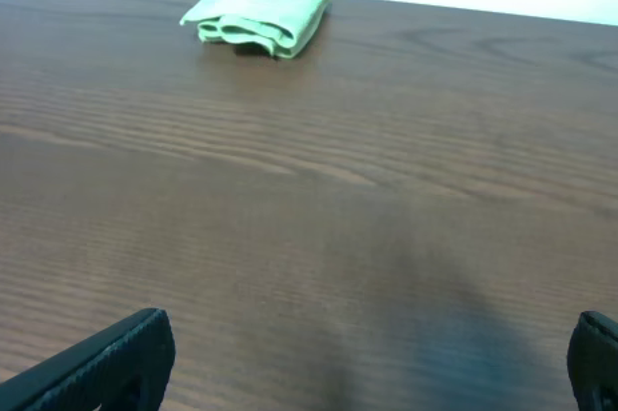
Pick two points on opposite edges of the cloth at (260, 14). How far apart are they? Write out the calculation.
Physical size ~ 13.1 cm
Edges: (198, 0), (317, 27)
Size in the image = sqrt((317 - 198)**2 + (27 - 0)**2) = 122 px
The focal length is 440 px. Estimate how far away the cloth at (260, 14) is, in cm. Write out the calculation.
Depth = focal length * physical size / size in the image = 440 * 13.1 / 122 = 47.2 cm
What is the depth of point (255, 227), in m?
0.29
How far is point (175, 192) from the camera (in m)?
0.31
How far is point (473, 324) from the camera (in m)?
0.25
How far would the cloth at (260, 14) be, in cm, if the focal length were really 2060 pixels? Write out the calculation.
Depth = focal length * physical size / size in the image = 2060 * 13.1 / 122 = 221.2 cm
